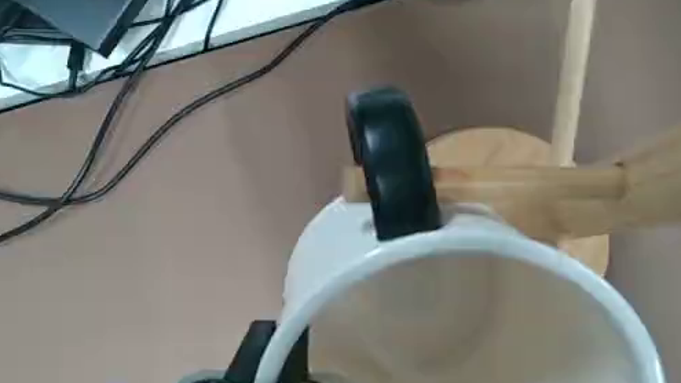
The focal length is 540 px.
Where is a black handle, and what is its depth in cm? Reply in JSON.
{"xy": [388, 142], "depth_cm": 12.2}
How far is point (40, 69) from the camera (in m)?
0.42
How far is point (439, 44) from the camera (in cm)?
39.6
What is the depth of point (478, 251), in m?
0.12
